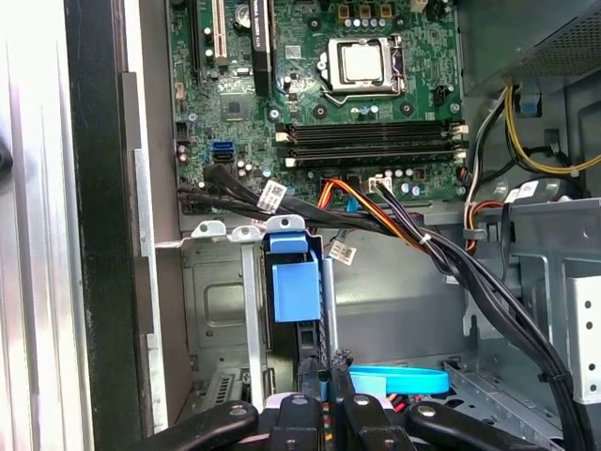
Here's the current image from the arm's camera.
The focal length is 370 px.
What's the z-distance of the surface at [459, 119] from the camera in m? Leave out the unit. 0.315
Looking at this photo, what's the depth of the metal drive cage at [221, 311] in m? Leave out the unit. 0.315
Can you tell me whether the disk at [293, 287] or the surface at [223, 106] is closer to the camera? disk at [293, 287]
How far into the scene is the surface at [512, 195], counting from the camera in m? Leave out the unit. 0.263
Report the depth value at the surface at [290, 58]. (in m) Leave out the unit. 0.309
How far away from the viewer does the surface at [162, 15] sit in m? Leave out the unit. 0.292
i need the depth for the surface at [537, 392]
(in m) Leave out the unit. 0.256
